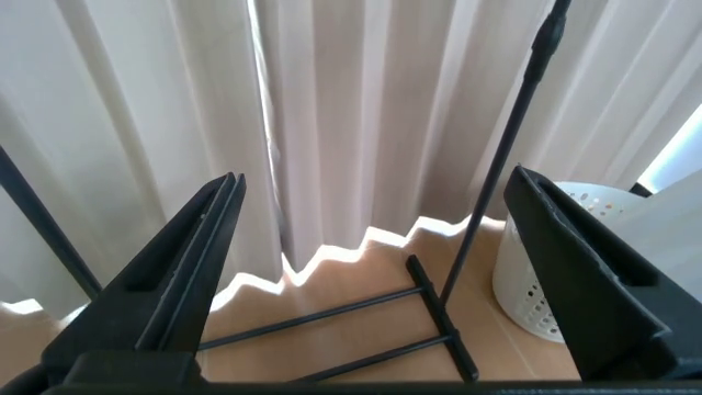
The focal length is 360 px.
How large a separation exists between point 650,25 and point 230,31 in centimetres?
101.0

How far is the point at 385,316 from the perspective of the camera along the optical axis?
1060 millimetres

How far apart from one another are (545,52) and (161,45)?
24.22 inches

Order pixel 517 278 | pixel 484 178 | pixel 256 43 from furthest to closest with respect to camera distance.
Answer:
pixel 484 178 → pixel 517 278 → pixel 256 43

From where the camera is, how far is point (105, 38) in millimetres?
559

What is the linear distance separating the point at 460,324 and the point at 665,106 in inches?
37.73

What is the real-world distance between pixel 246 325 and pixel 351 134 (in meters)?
0.625

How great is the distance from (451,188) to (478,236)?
267mm

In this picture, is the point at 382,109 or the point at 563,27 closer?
the point at 563,27

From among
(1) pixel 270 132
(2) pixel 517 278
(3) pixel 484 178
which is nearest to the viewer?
(1) pixel 270 132

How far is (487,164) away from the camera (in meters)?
1.098

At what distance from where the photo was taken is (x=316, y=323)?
40.89 inches

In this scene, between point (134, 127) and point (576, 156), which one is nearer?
point (134, 127)

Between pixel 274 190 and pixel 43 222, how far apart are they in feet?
1.597

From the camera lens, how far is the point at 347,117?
82.7cm

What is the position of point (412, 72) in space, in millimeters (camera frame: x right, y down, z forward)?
(147, -282, 815)

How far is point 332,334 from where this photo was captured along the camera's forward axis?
101.5cm

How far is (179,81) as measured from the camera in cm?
65.8

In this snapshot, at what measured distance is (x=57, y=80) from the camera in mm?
592

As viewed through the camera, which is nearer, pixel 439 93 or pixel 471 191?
pixel 439 93

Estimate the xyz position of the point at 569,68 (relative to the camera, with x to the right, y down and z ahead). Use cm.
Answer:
(57.1, -33.1, 91.7)

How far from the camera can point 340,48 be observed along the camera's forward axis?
71.2 cm

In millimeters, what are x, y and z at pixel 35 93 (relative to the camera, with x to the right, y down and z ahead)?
(-523, -172, 592)
